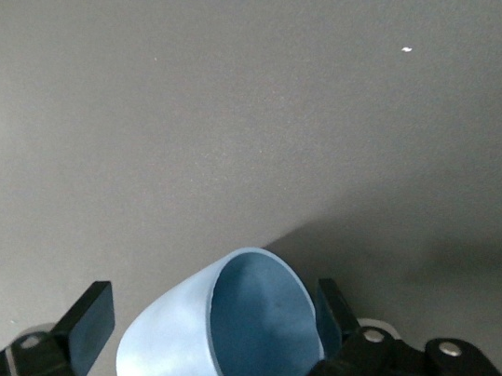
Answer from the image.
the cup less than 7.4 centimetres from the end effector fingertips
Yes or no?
yes

